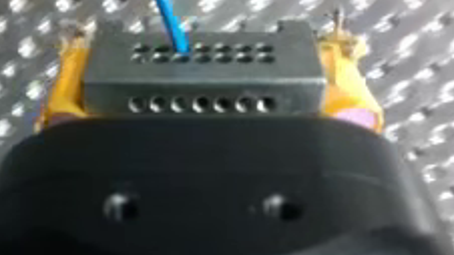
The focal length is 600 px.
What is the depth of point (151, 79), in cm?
11.7
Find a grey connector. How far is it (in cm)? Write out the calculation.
Pixel: (250, 73)
Opposite edges: (87, 68), (322, 68)
Apparent size = 322 - 87 = 235 px
True size ≈ 4.7 cm
Depth = focal length · true size / apparent size = 600 · 4.7 / 235 = 12.0 cm
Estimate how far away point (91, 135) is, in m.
0.09
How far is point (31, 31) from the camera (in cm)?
26.2
